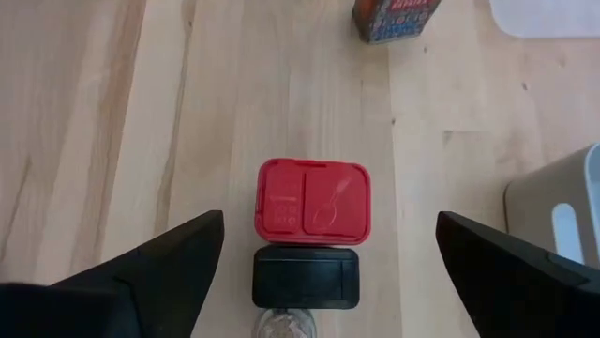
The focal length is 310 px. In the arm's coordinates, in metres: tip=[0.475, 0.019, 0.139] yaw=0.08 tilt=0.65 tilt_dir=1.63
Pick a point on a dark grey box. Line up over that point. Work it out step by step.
Dark grey box: at (307, 276)
Going straight down, the gripper lands at: (319, 235)
Error right in the image ≈ -0.007 m
Error up in the image ≈ -0.022 m
Image right, in the arm's axes = (cos(yaw), sin(yaw)) = (cos(0.08), sin(0.08)) = (0.997, 0.080)
Image up, in the arm's axes = (-sin(yaw), cos(yaw)) = (-0.080, 0.997)
Move = error right · image right + error up · image up = -0.007 · (0.997, 0.080) + (-0.022) · (-0.080, 0.997) = (-0.005, -0.022) m
Target = tip + move = (0.475, 0.019) + (-0.005, -0.022) = (0.470, -0.003) m
Distance to move = √((-0.005)² + (-0.022)²) = 0.023 m
Lined up already (within 0.02 m)? 0.023 ≥ 0.02, so no
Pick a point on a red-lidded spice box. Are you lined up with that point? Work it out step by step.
Red-lidded spice box: at (311, 199)
Going straight down, the gripper lands at: (319, 235)
Error right in the image ≈ -0.004 m
Error up in the image ≈ 0.019 m
Image right, in the arm's axes = (cos(yaw), sin(yaw)) = (cos(0.08), sin(0.08)) = (0.997, 0.080)
Image up, in the arm's axes = (-sin(yaw), cos(yaw)) = (-0.080, 0.997)
Move = error right · image right + error up · image up = -0.004 · (0.997, 0.080) + 0.019 · (-0.080, 0.997) = (-0.006, 0.019) m
Target = tip + move = (0.475, 0.019) + (-0.006, 0.019) = (0.469, 0.038) m
Distance to move = √((-0.006)² + 0.019²) = 0.01992 m
Lined up (within 0.02 m)? 0.01992 < 0.02, so yes
